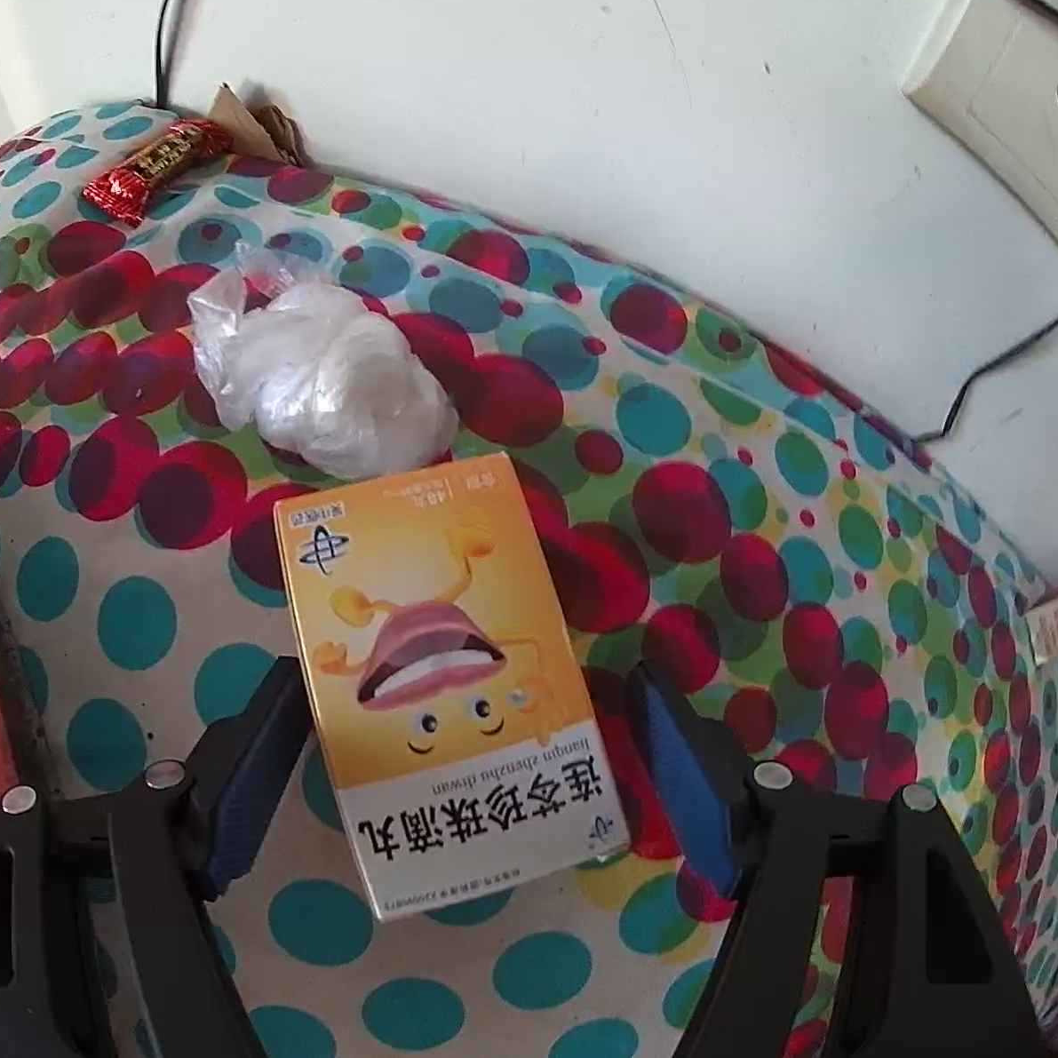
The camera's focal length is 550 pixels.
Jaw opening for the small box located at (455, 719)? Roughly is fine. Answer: about 5 centimeters
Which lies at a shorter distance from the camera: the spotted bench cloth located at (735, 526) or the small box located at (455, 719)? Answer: the small box
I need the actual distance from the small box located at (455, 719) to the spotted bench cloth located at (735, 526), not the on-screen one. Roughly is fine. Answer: about 10 centimeters
